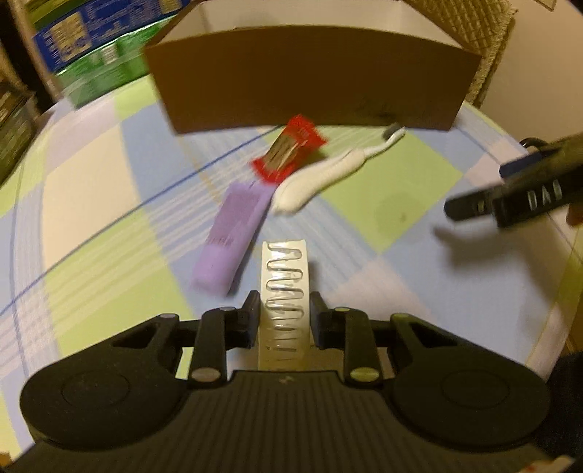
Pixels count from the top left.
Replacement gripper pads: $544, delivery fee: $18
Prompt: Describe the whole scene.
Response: A black gripper at the bottom reaches over a pale tabletop, with a slim patterned white item between its fingers. Beyond it lie a purple object, a small red item and a white utensil-like object, with a brown box at the back. Another dark gripper-like part comes in from the right, and something green is at the upper left.

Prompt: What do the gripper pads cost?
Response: $544

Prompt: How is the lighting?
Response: The scene is fairly bright, with soft patches of coloured light across the table.

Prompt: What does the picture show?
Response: It shows a black gripper over a table with a few small objects and a brown box.

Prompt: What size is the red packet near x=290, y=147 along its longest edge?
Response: 6.9 centimetres

